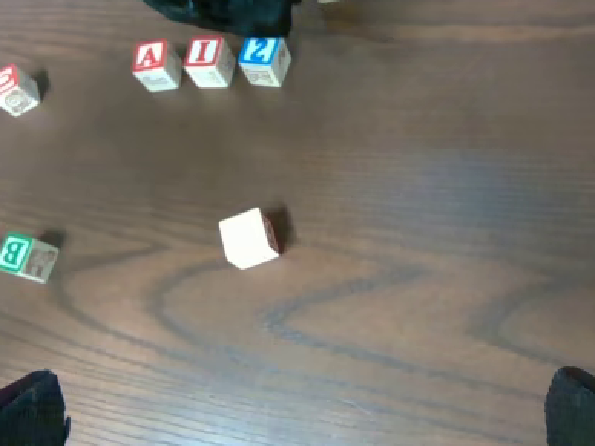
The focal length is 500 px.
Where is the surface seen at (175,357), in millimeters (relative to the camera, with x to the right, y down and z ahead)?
(-87, 97, 356)

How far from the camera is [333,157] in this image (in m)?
0.376

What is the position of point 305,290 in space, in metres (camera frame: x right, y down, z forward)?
(0.006, 0.047, 0.347)

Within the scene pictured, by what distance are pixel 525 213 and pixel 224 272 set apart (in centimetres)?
21.2

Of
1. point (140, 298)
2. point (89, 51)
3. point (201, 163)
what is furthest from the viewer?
point (89, 51)

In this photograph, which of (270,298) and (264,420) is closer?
(264,420)

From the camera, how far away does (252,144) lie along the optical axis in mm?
400

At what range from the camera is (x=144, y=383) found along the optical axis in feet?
1.166

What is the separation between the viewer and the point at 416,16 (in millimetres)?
400

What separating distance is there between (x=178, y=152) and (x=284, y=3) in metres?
0.180

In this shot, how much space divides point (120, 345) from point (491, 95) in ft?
1.080

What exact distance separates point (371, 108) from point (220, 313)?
7.55 inches

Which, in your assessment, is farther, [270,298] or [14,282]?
[14,282]

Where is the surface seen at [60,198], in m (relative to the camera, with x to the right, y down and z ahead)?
(-0.207, -0.021, 0.433)

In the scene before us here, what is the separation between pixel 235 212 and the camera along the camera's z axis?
0.383m

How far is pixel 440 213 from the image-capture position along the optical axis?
13.38 inches

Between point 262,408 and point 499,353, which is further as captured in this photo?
point 262,408

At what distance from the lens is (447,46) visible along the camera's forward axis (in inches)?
15.08

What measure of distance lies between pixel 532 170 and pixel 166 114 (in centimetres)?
29.6

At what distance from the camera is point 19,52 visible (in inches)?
20.24

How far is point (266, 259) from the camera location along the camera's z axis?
0.356m

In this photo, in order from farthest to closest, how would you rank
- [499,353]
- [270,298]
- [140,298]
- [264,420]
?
[140,298], [270,298], [264,420], [499,353]

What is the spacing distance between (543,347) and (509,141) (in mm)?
139
